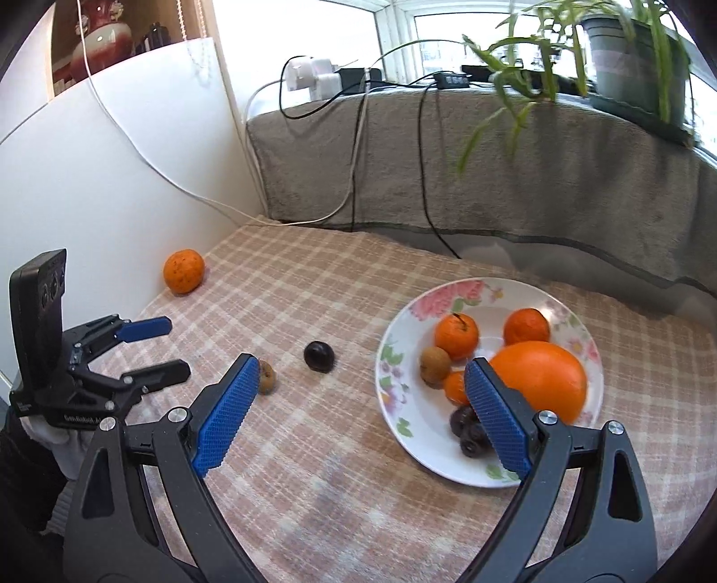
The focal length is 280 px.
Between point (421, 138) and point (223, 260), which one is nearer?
point (421, 138)

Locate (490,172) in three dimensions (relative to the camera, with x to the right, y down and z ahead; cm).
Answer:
(13.9, -11.8, 25.4)

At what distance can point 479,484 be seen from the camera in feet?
0.373

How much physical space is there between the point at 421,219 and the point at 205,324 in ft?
0.998

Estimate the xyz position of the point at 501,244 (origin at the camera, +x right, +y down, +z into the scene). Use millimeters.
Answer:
(175, -47, 308)

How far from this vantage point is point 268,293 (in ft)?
1.089

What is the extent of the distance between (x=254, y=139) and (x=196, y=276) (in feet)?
0.831

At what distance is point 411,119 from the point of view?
26.5cm

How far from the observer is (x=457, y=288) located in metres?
0.238

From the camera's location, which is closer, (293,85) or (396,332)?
(396,332)

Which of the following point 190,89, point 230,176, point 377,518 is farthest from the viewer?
point 230,176

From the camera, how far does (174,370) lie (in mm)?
153

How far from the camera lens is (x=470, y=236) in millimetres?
323

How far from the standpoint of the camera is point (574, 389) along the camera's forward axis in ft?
0.368

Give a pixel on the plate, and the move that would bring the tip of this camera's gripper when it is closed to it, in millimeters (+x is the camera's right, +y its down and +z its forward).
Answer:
(403, 431), offset (26, 56, 24)

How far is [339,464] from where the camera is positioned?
165 mm

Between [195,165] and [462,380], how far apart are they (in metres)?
0.485

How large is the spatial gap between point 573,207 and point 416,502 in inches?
11.93
